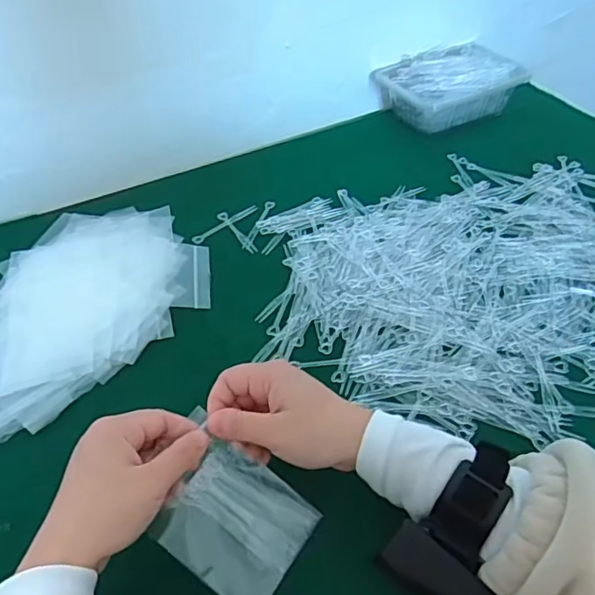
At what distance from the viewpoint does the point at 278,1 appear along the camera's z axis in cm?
67.2

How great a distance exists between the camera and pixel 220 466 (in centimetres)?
38.3

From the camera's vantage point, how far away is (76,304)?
541 mm

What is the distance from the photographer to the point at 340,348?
503 millimetres

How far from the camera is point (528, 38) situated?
0.860 meters

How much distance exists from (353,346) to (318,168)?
0.942 feet

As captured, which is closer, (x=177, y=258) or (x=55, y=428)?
(x=55, y=428)

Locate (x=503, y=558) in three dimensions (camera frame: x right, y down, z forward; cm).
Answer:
(11.8, 15.0, 31.7)

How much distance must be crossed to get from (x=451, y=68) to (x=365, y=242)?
31.3 centimetres

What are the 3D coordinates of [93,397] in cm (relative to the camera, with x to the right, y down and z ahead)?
(-17.3, 8.5, 48.3)

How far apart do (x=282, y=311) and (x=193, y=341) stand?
8.7 cm

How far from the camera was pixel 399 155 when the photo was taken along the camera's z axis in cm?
71.2

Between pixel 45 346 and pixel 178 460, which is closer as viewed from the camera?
pixel 178 460

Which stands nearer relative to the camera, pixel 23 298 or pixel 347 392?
pixel 347 392

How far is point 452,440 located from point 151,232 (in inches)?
15.14

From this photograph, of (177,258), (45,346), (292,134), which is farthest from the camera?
(292,134)

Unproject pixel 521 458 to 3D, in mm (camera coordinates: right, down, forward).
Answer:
(148, 107, 368)

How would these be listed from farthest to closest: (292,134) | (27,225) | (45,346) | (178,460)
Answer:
(292,134) > (27,225) > (45,346) > (178,460)

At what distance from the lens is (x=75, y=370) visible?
496 millimetres

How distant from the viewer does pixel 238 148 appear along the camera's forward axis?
74.9cm

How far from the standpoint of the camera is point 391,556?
33.3cm

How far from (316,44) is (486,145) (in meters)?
0.247

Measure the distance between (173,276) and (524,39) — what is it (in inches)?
25.81
